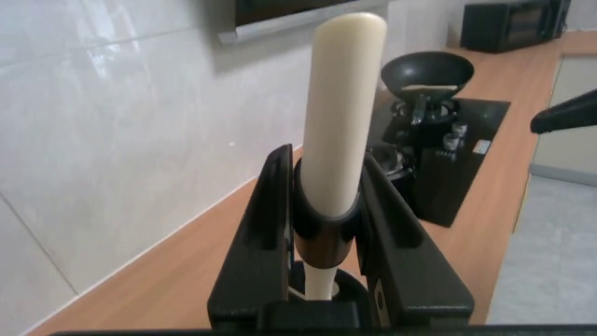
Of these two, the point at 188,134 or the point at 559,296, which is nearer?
the point at 188,134

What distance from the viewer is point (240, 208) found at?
29.71 inches

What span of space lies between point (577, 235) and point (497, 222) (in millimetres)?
1348

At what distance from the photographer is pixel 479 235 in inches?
21.93

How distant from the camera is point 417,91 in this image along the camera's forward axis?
922 millimetres

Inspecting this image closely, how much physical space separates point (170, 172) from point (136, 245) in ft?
0.560

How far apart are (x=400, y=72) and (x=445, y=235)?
69.1 centimetres

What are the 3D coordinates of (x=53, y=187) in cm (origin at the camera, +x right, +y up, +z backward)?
(-40.8, -2.3, -50.7)

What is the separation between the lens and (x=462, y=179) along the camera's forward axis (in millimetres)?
695

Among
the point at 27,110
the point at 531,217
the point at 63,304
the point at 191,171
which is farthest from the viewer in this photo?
the point at 531,217

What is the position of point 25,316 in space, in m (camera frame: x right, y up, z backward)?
(-0.466, -0.246, -0.521)

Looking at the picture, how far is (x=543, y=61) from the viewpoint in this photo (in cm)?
129.5

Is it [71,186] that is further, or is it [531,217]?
[531,217]

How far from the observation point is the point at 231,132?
0.784 metres

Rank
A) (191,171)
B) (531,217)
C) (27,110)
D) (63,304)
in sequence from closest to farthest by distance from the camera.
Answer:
(27,110)
(63,304)
(191,171)
(531,217)

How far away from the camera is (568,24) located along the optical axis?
62.49 inches

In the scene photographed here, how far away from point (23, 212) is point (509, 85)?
56.44 inches

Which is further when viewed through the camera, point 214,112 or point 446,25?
point 446,25

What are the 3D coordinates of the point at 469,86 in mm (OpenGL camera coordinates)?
(655, 330, -1147)

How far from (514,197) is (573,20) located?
1597mm

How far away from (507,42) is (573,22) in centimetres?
47.1

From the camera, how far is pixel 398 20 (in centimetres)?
117.1

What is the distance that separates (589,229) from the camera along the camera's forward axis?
1487 mm
